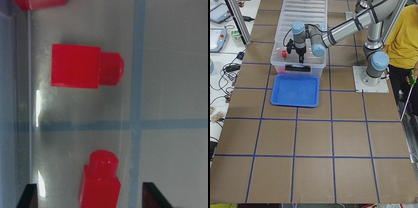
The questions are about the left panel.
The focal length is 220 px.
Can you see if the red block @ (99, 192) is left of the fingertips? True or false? false
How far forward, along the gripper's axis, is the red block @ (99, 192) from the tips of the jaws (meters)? 0.034 m more.
